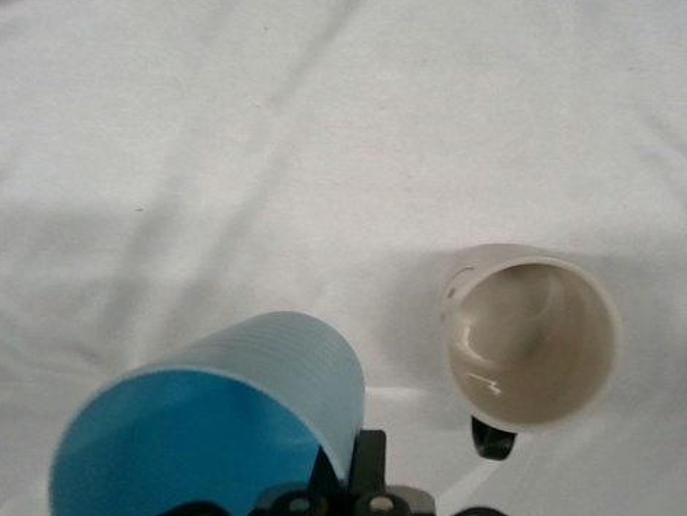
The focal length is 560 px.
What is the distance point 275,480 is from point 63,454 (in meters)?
0.080

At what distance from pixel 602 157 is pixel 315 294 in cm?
20.5

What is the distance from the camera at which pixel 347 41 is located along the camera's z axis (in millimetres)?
351

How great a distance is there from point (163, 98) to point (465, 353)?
25.6 centimetres

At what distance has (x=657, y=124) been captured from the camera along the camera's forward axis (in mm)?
339

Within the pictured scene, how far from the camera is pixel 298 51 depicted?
0.355 meters

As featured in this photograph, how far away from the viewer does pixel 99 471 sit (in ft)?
0.536

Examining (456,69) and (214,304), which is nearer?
(456,69)

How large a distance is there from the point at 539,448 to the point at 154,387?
286mm

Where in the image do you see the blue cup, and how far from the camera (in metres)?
[204, 433], 0.206 metres

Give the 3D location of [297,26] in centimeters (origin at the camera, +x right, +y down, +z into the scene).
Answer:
(-2.8, -14.3, 35.3)

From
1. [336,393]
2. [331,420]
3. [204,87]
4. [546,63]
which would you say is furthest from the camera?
[204,87]

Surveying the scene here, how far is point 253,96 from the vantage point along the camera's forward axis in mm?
362

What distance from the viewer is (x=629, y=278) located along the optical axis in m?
0.354

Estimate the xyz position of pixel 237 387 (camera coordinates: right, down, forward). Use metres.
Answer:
(-0.042, 0.052, 0.230)

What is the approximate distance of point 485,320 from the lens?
1.200ft

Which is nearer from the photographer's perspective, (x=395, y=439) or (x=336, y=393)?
(x=336, y=393)

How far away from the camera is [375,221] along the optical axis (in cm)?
36.5
